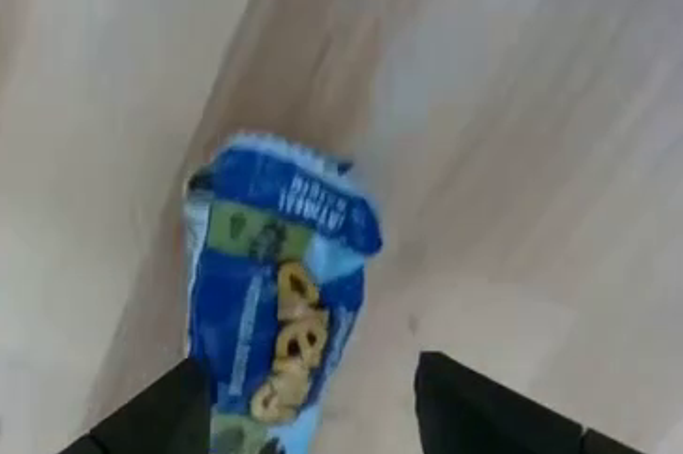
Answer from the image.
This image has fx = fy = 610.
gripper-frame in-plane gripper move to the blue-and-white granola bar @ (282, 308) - Left 0.2 inches and up 0.5 inches.
